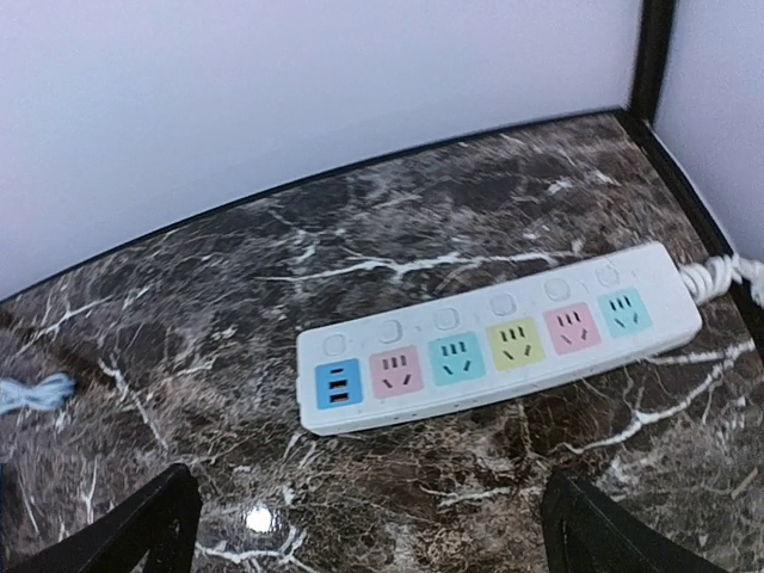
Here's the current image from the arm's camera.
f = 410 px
1. In this photo, is the gripper on the right or the left side of the white power strip?
Left
2. keeping the gripper still, which horizontal direction in the frame should the light blue socket block at (455,355) go to line up with it?
Left
